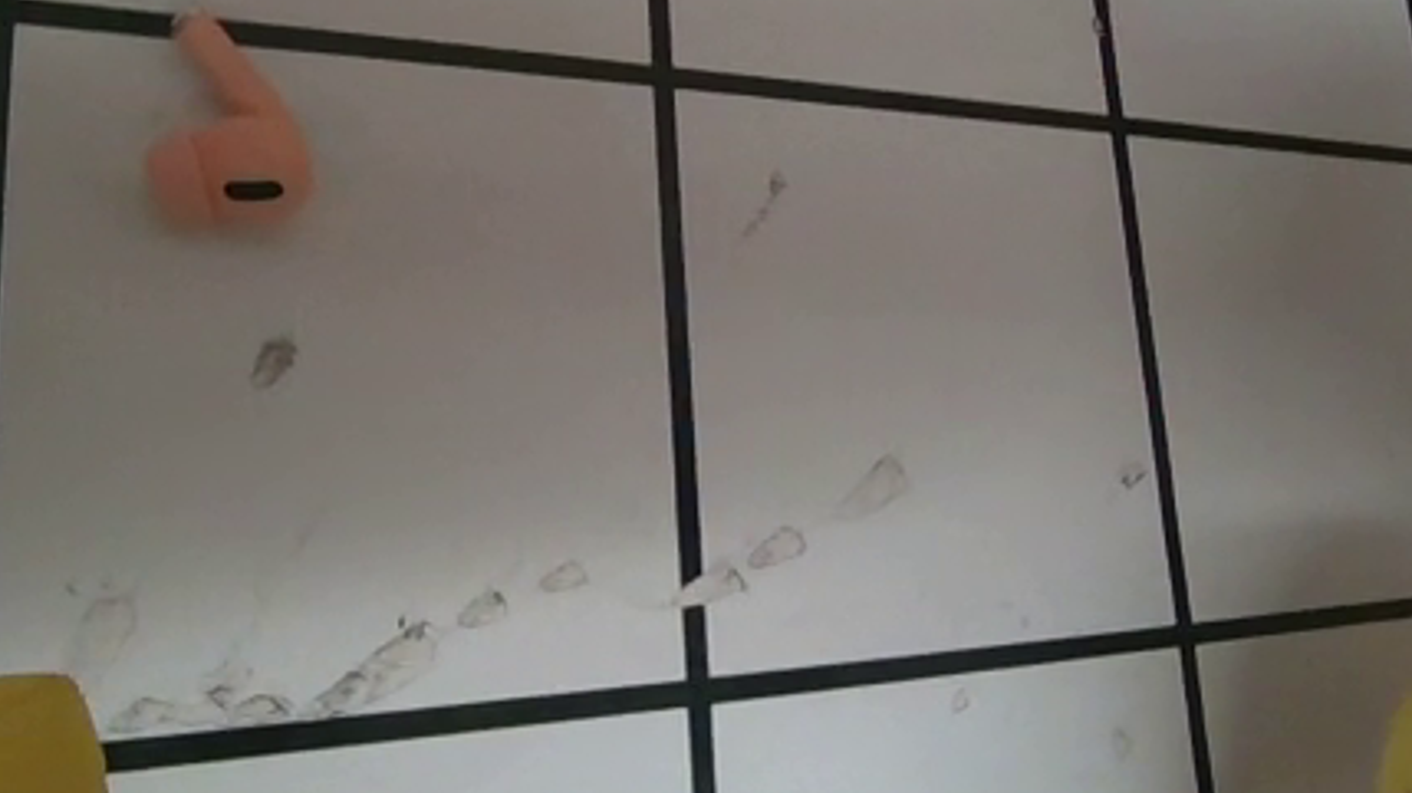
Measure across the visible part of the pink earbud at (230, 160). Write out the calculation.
Real size ≈ 2.8 cm
Edge pixels: (230, 37), (230, 231)
Size in pixels = 231 - 37 = 194 px
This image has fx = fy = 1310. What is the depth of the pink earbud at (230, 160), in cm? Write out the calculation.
Distance = focal length × real size / size in pixels = 1310 × 2.8 / 194 = 18.9 cm
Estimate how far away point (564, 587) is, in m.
0.195
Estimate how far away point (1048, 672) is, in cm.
22.8
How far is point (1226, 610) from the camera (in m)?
0.248
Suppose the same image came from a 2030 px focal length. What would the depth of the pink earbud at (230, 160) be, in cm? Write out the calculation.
Distance = focal length × real size / size in pixels = 2030 × 2.8 / 194 = 29.3 cm
